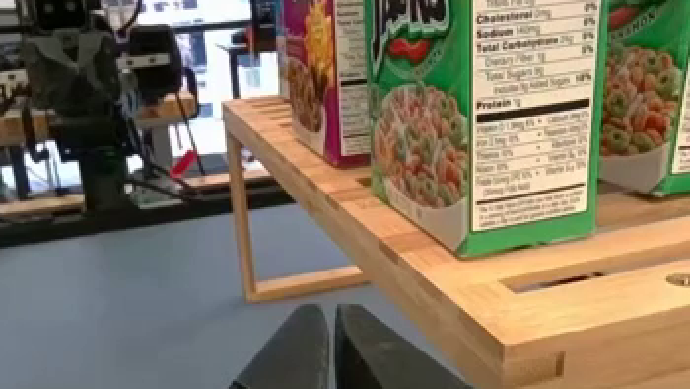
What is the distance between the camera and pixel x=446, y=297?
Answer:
The depth is 6.1 in.
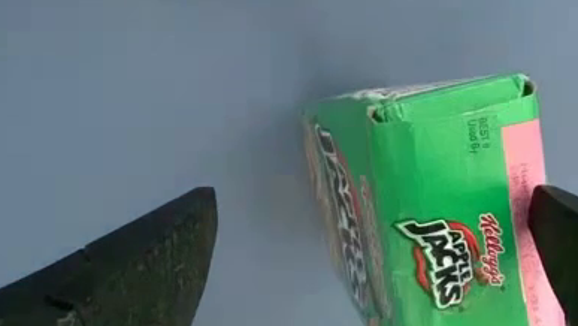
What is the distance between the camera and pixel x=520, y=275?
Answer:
The depth is 4.2 in.
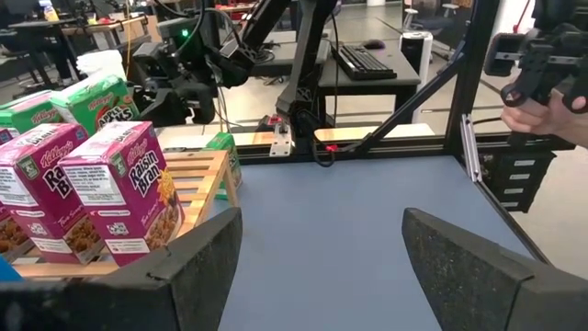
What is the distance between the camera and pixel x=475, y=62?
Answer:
The depth is 23.9 in.
